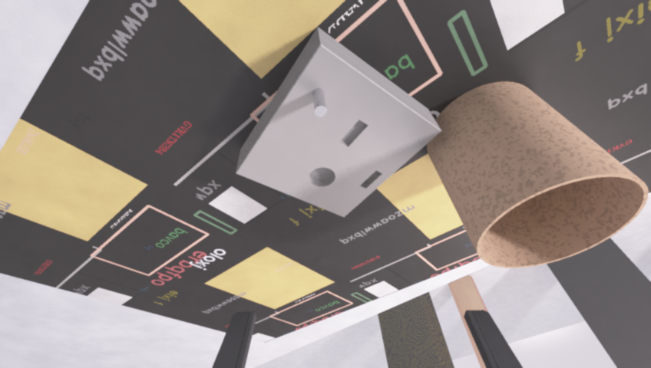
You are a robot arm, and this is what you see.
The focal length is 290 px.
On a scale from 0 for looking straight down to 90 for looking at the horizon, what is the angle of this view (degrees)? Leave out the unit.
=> 45
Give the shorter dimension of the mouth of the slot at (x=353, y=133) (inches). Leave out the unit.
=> 0.3
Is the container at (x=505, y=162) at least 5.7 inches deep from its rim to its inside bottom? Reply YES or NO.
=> NO
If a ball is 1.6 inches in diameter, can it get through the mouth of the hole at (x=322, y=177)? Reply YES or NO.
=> NO
